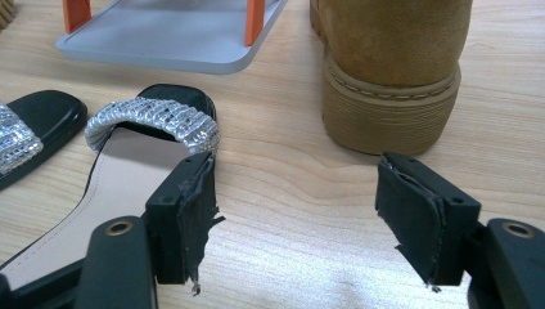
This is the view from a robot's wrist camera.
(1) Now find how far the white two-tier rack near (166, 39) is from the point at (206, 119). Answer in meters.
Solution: Straight line: 0.190 meters.
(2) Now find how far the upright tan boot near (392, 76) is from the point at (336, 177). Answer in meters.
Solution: Straight line: 0.069 meters.
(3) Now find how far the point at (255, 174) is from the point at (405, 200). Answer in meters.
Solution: Straight line: 0.120 meters.
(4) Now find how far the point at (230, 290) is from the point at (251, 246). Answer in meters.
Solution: Straight line: 0.025 meters.
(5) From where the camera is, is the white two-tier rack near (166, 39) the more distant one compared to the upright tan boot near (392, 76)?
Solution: Yes.
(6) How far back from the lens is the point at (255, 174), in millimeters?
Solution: Maybe 191 millimeters.
